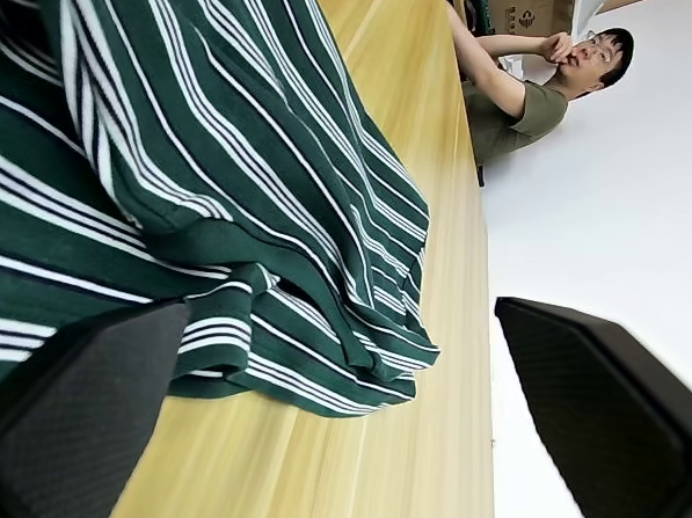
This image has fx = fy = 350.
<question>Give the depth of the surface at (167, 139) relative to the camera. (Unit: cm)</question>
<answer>approx. 11.8 centimetres</answer>
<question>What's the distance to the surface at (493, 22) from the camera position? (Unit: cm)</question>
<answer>approx. 134.9 centimetres</answer>
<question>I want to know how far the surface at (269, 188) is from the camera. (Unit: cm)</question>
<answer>approx. 16.2 centimetres</answer>
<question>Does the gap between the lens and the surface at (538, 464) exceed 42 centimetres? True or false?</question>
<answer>true</answer>
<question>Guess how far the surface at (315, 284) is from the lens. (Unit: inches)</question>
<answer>approx. 7.3 inches</answer>
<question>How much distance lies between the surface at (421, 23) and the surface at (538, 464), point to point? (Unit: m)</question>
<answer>approx. 0.796 metres</answer>
